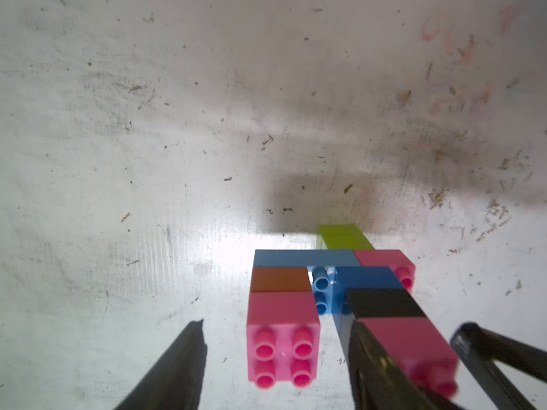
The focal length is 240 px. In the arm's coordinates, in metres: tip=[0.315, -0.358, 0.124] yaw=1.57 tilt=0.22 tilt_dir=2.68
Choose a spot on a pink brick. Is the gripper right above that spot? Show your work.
Pink brick: at (282, 330)
Going straight down, the gripper lands at: (274, 312)
Offset right in the image ≈ 0.003 m
Offset up in the image ≈ -0.003 m
Image right, in the arm's axes = (cos(yaw), sin(yaw)) = (cos(1.57), sin(1.57)) = (0.001, 1.000)
Image up, in the arm's axes = (-sin(yaw), cos(yaw)) = (-1.000, 0.001)
Move = offset right * image right + offset up * image up = 0.003 * (0.001, 1.000) + (-0.003) * (-1.000, 0.001) = (0.003, 0.003) m
New position = tip + move = (0.315, -0.358) + (0.003, 0.003) = (0.318, -0.355) m
Length of the move = sqrt(0.003^2 + 0.003^2) = 0.004 m
Lined up (within 0.02 m)? 0.004 < 0.02, so yes
